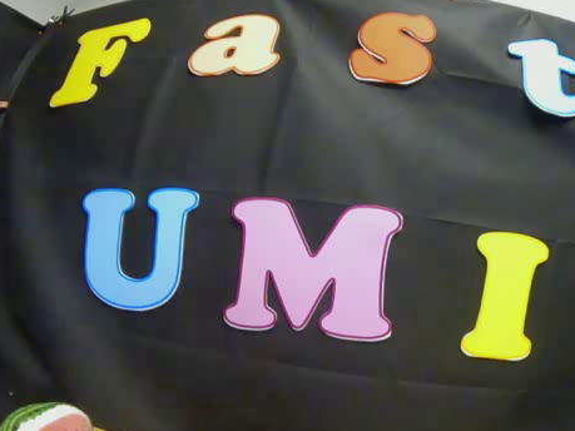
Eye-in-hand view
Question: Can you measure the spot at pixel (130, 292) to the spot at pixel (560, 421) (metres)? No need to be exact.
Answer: 1.07

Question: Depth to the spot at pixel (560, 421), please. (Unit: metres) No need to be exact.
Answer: 0.67

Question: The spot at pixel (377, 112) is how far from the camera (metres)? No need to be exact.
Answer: 0.89

